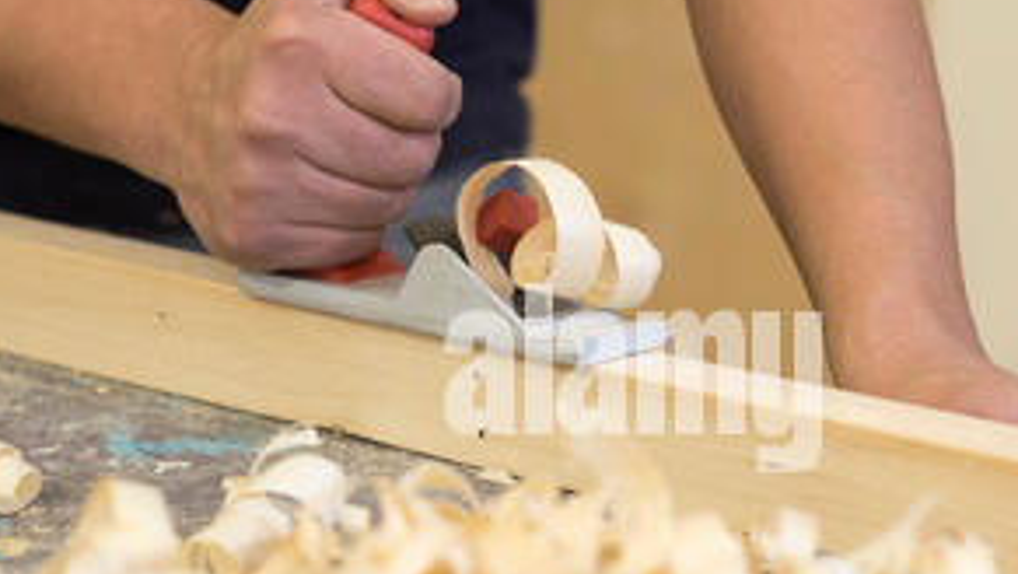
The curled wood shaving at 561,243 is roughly 3.8 cm across.
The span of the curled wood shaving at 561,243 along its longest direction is 7.0 cm.
